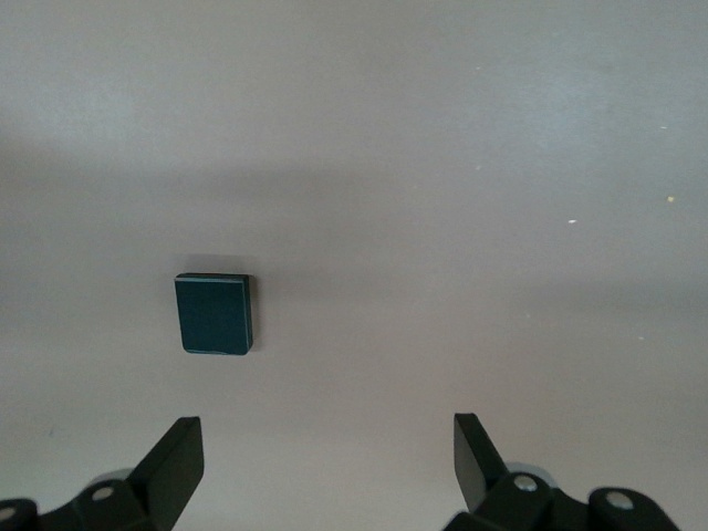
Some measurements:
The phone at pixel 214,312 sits 426 millimetres from the camera.
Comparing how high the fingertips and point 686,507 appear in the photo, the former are higher.
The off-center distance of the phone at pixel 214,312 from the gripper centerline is 129 millimetres left.
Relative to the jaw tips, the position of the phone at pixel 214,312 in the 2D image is higher.
